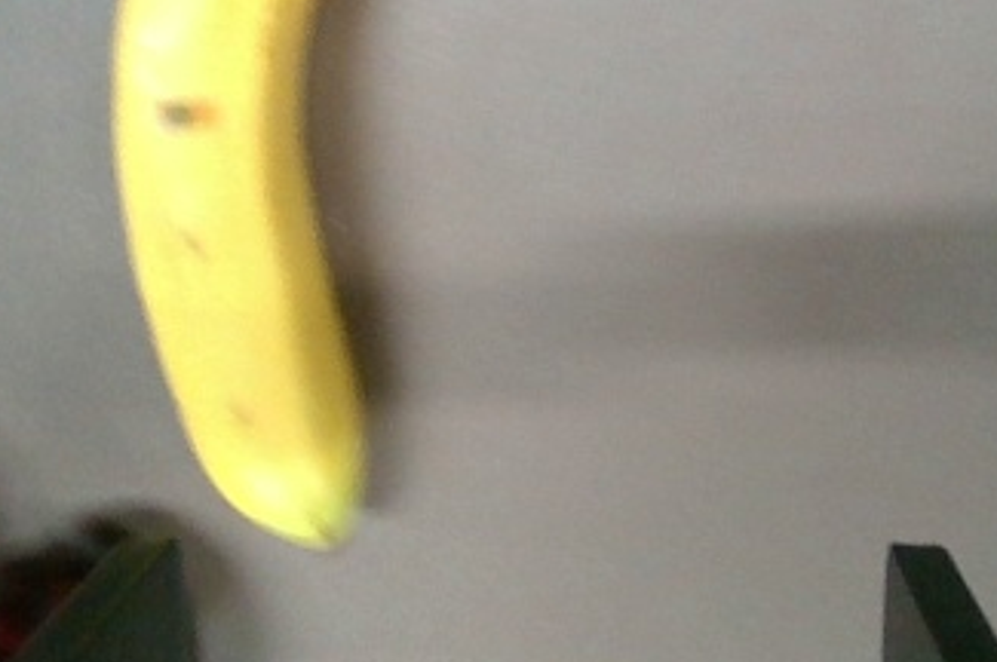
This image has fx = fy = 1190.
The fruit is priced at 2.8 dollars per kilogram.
how to center the jaws on the banana seen at (243, 99)? left or right, up or down, how much
No need to be exact.
62 mm to the left and 67 mm up in the gripper's own frame.
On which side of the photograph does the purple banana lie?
The banana on the left side is yellow, not purple.
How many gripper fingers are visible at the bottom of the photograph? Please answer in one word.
Two
What advance is still needed to bring the fingertips level with the banana seen at (243, 99)? No need to be exact.
77 mm in the pointing direction.
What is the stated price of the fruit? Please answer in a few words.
2.8 dollars per kilogram
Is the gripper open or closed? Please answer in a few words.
The gripper is open.
